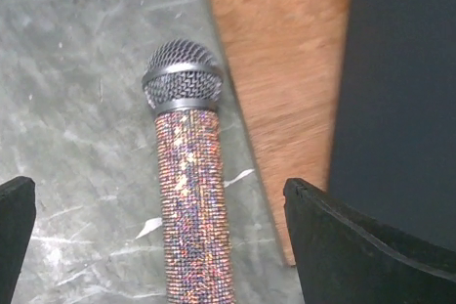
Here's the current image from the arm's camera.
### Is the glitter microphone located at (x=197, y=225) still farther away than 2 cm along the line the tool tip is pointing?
Yes

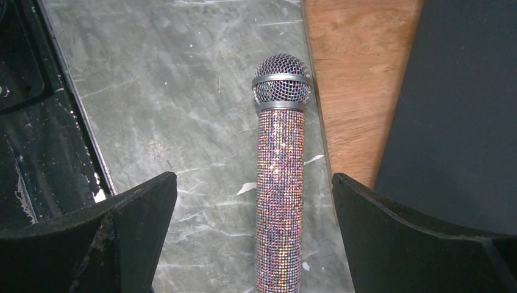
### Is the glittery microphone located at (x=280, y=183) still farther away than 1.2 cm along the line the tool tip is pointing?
Yes

